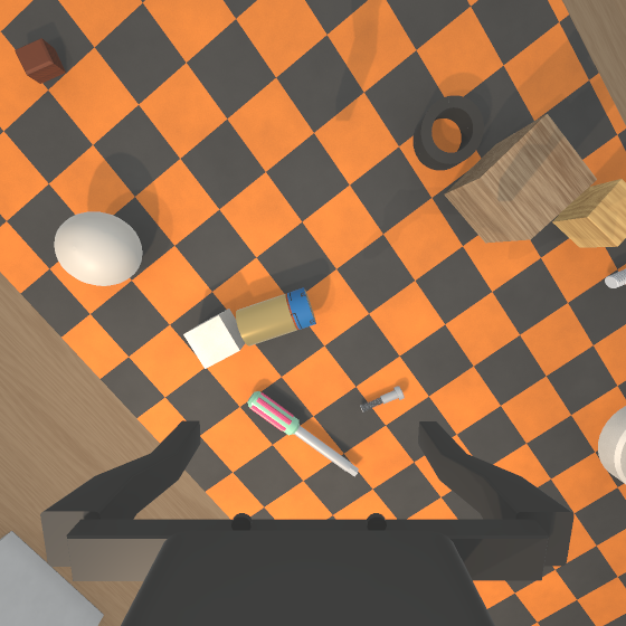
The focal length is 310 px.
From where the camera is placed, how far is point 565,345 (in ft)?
0.958

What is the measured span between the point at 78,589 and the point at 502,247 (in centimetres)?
164.3

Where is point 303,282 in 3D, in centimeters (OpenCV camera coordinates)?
(-0.9, -2.8, 27.8)

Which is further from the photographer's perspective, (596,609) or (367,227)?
(596,609)

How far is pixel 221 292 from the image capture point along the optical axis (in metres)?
0.279

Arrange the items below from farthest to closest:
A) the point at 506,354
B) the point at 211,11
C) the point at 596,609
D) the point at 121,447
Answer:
the point at 121,447 > the point at 596,609 > the point at 506,354 > the point at 211,11

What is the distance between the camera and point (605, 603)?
34.7 centimetres

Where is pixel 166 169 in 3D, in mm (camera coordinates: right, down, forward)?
(-123, -120, 260)

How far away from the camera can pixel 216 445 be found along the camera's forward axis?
1.005 feet

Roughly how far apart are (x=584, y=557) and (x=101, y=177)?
0.608 meters

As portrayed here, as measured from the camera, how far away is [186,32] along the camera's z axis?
0.242 meters

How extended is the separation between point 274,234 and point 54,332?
990mm

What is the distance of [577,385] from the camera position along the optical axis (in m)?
0.299

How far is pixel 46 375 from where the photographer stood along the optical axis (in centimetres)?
94.6

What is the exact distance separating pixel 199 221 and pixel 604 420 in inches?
16.89

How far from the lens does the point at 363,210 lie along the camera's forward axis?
0.268 meters

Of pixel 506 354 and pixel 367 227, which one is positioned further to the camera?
pixel 506 354

